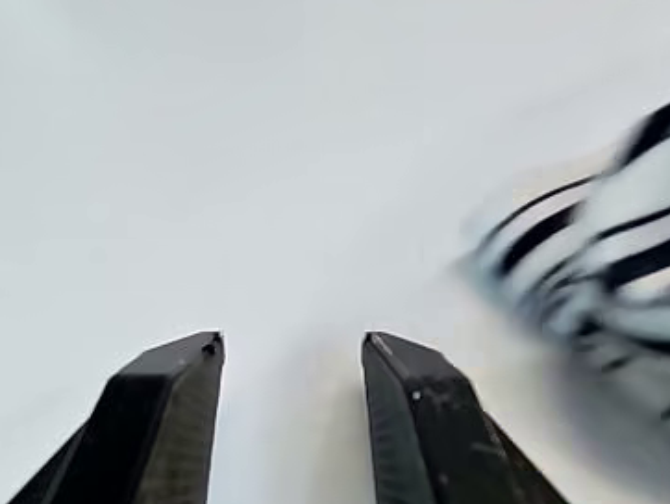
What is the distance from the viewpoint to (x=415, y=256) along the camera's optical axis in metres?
0.12

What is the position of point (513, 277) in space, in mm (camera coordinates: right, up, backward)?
(35, -5, -110)

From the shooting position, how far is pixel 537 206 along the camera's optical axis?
11.7 cm

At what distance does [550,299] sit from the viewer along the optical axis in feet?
0.34

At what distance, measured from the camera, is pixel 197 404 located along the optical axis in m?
0.08

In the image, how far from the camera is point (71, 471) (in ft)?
0.19

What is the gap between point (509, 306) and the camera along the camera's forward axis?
4.31 inches

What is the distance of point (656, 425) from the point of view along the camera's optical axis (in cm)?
8.9

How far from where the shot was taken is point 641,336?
0.284 ft

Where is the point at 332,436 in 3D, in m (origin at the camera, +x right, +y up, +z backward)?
(0.000, -0.033, -0.098)

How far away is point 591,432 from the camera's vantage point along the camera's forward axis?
0.297 feet

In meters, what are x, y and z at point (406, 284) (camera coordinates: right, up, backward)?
(0.015, -0.007, -0.118)
